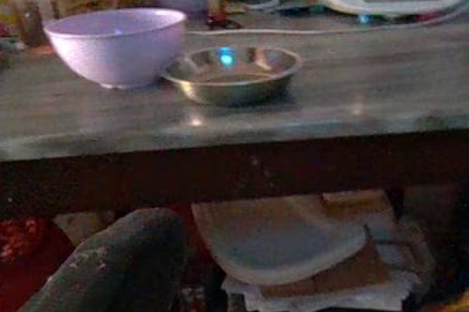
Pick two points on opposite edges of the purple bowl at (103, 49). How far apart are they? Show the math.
Real size: about 11.8 cm
Endpoints: (57, 52), (182, 45)
Size in pixels = sqrt((182 - 57)^2 + (52 - 45)^2) = 125 px
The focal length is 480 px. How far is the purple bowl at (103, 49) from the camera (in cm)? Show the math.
Depth = focal length * real size / size in pixels = 480 * 11.8 / 125 = 45.3 cm
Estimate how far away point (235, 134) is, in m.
0.407
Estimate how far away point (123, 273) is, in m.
0.071
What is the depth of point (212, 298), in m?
1.092
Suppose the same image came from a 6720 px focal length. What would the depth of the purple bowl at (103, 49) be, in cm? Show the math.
Depth = focal length * real size / size in pixels = 6720 * 11.8 / 125 = 634.4 cm
